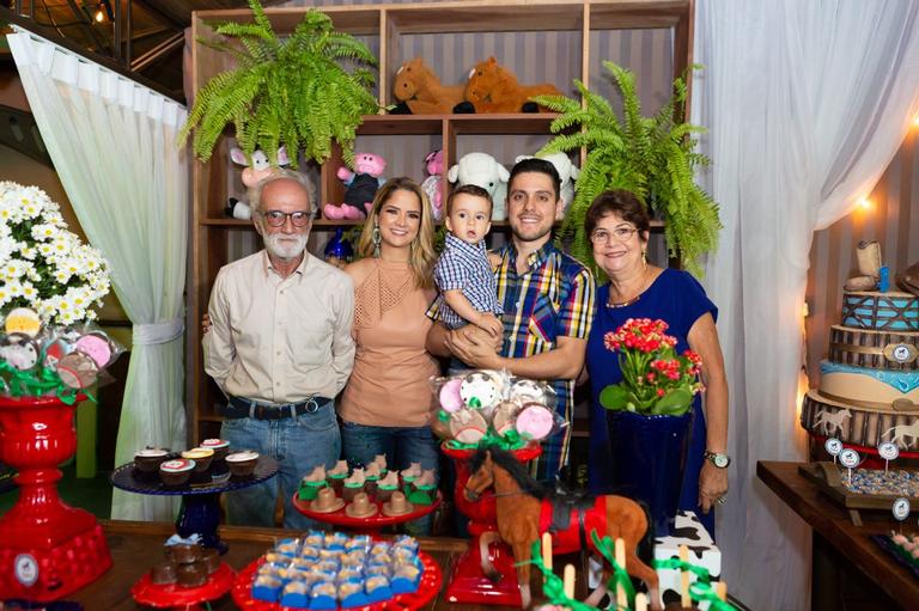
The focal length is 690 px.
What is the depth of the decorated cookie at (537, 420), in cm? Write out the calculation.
Edge pixels: (514, 422), (555, 422)
Physical span: about 8.1 cm
Span in the image = 555 - 514 = 41 px
Depth = focal length * physical span / span in the image = 690 * 8.1 / 41 = 136.3 cm
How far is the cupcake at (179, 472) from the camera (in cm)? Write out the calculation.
Edge pixels: (159, 466), (195, 466)
Physical span: about 8.2 cm
Span in the image = 195 - 159 = 36 px
Depth = focal length * physical span / span in the image = 690 * 8.2 / 36 = 157.2 cm
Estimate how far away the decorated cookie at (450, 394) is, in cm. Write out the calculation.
Edge pixels: (450, 379), (450, 413)
Physical span: about 7.2 cm
Span in the image = 413 - 379 = 34 px
Depth = focal length * physical span / span in the image = 690 * 7.2 / 34 = 146.1 cm
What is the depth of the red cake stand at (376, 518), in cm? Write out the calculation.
Edge pixels: (293, 504), (440, 504)
Physical span: about 35.5 cm
Span in the image = 440 - 293 = 147 px
Depth = focal length * physical span / span in the image = 690 * 35.5 / 147 = 166.6 cm
